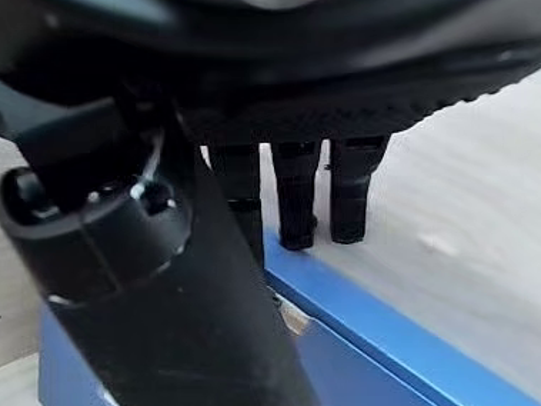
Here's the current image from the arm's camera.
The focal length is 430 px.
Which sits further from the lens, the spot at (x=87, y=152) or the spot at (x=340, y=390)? That would be the spot at (x=340, y=390).
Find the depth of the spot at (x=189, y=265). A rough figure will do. 60 mm.
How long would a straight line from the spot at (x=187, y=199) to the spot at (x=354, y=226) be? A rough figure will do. roughly 122 mm
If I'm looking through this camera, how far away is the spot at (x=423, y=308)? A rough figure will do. Roughly 176 mm from the viewpoint.
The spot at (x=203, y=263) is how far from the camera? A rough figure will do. Its depth is about 61 mm.
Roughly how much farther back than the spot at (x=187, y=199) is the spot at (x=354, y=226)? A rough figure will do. Roughly 113 mm farther from the camera.
